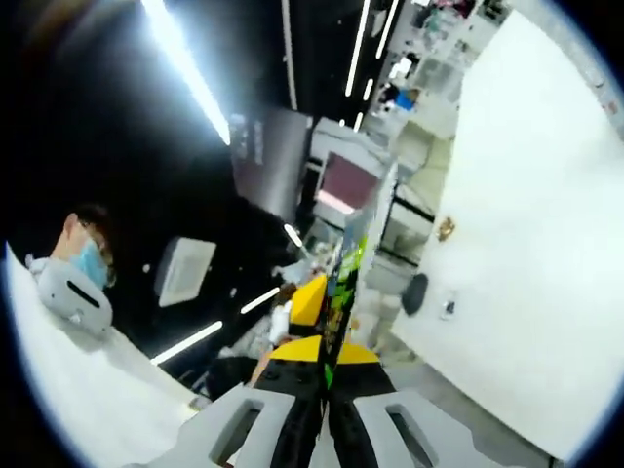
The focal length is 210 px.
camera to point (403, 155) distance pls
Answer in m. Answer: ~3.14m.
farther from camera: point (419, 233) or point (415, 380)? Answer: Point (419, 233).
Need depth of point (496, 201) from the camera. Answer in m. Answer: ~0.27m.
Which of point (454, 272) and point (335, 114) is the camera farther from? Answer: Point (335, 114).
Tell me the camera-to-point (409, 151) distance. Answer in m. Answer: ~3.08m.
